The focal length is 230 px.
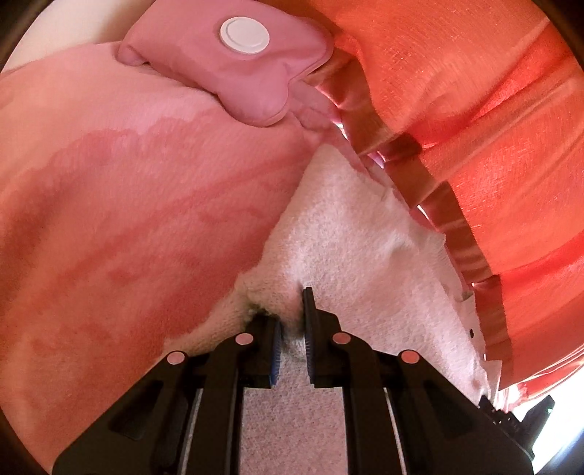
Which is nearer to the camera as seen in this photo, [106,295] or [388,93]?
[106,295]

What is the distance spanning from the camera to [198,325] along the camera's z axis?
91 millimetres

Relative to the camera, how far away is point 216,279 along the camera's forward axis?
4.24 inches

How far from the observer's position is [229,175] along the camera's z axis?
146 mm

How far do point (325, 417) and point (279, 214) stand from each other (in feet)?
0.437

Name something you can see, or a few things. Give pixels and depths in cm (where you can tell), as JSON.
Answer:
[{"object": "pink padded pouch", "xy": [226, 66], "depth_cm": 15.8}, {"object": "orange pleated curtain", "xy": [493, 128]}, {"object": "white garment", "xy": [347, 238], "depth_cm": 17.3}, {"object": "pink fleece blanket", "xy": [110, 219], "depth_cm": 8.5}]

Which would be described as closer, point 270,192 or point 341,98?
point 270,192

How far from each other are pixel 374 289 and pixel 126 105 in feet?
0.802

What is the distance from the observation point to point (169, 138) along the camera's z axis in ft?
0.422

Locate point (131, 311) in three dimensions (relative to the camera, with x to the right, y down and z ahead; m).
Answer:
(-0.069, 0.031, 0.076)

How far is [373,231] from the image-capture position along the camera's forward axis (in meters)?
0.196

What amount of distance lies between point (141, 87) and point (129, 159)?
0.315 ft

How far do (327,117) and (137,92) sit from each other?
0.742 ft

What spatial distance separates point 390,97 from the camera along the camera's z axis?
201mm

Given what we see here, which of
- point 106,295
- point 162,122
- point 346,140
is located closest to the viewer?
point 106,295

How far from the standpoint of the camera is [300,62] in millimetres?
183

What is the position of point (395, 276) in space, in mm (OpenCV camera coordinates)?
(96, 35, 189)

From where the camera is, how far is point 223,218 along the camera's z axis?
128 millimetres
